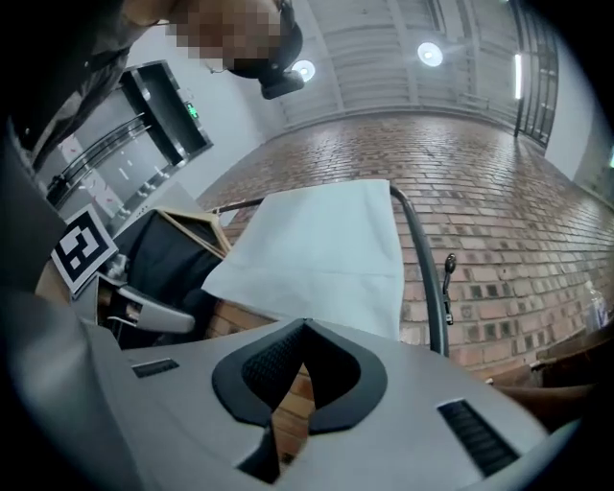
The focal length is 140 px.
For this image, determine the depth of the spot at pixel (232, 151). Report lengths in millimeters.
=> 2324 millimeters
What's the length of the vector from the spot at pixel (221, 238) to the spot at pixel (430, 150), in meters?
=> 1.525 meters
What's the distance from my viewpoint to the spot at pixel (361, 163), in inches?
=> 35.1 inches
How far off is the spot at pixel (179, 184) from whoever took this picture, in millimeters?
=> 955 millimeters
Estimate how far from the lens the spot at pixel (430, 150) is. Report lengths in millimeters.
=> 799 millimeters
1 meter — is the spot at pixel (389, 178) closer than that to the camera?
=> yes
